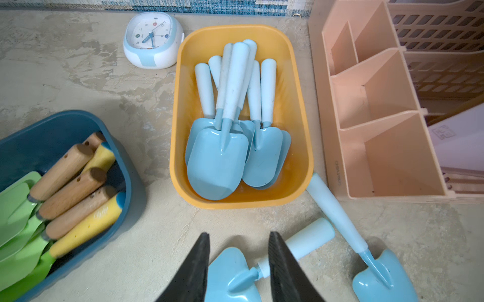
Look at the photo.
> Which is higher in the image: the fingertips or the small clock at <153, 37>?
In the image, the small clock at <153, 37> appears higher than the fingertips.
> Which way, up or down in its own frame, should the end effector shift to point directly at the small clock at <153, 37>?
Move the gripper up.
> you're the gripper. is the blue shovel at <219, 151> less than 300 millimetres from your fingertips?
yes
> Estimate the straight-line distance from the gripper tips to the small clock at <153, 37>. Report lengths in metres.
0.349 metres.
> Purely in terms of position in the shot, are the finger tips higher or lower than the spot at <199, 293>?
The finger tips are higher in the shot.
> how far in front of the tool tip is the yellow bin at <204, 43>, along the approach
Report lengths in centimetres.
24.7 centimetres.
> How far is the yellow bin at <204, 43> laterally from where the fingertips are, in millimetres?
It comes to 58 millimetres to the left.
